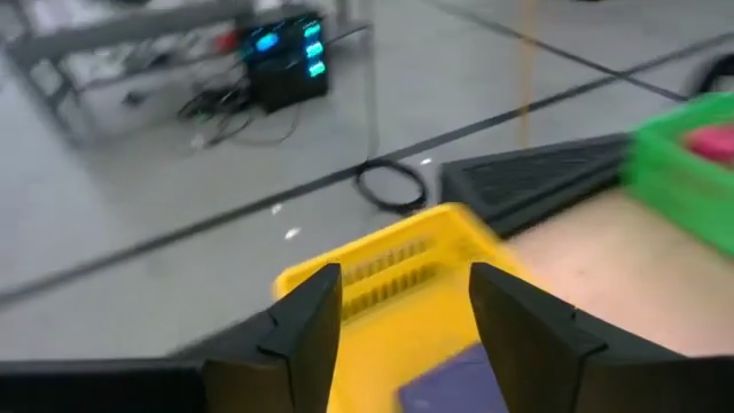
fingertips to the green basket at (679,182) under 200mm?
No.

